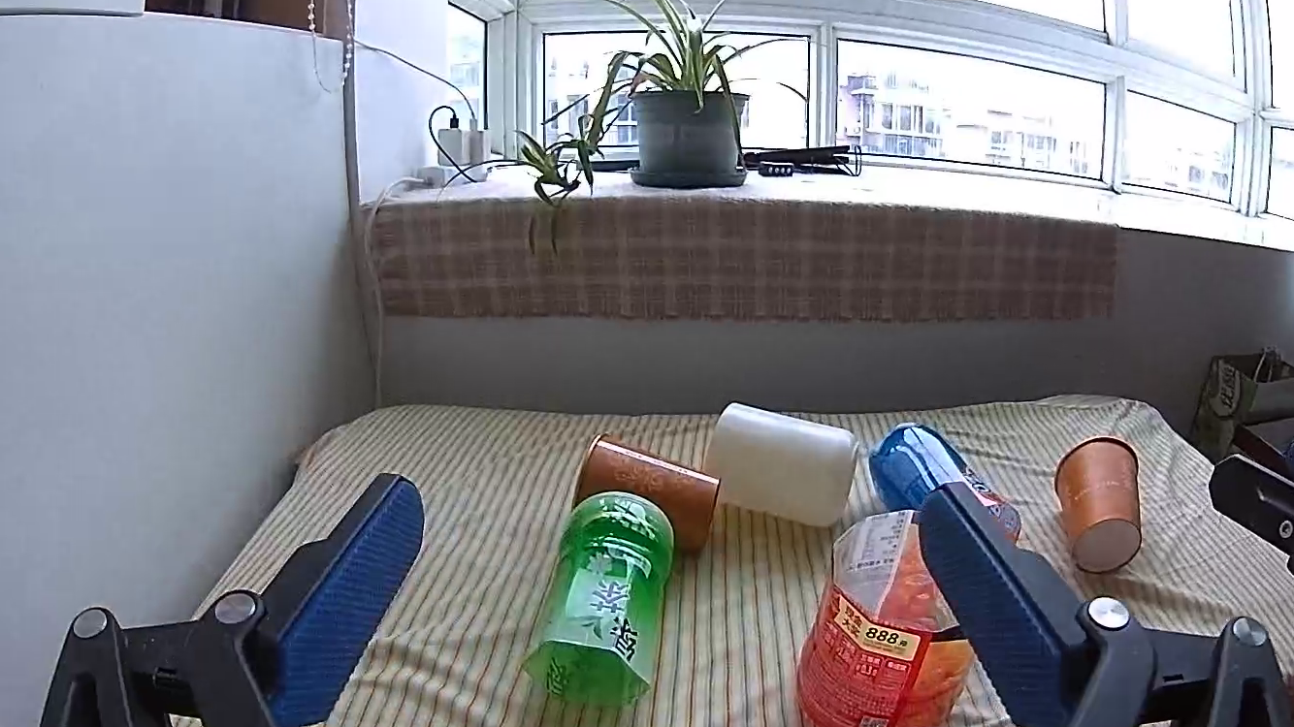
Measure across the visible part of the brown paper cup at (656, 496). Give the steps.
Actual size ~ 8.5 cm
Edge pixels: (583, 463), (712, 522)
Size in pixels = sqrt((712 - 583)**2 + (522 - 463)**2) = 142 px
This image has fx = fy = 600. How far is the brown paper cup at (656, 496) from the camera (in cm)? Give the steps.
Distance from the camera = focal length * actual size / size in pixels = 600 * 8.5 / 142 = 35.9 cm
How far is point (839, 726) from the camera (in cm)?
20.9
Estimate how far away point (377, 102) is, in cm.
61.8
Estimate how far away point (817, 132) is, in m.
1.29
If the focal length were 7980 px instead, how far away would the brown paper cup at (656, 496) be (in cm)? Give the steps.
Distance from the camera = focal length * actual size / size in pixels = 7980 * 8.5 / 142 = 477.7 cm
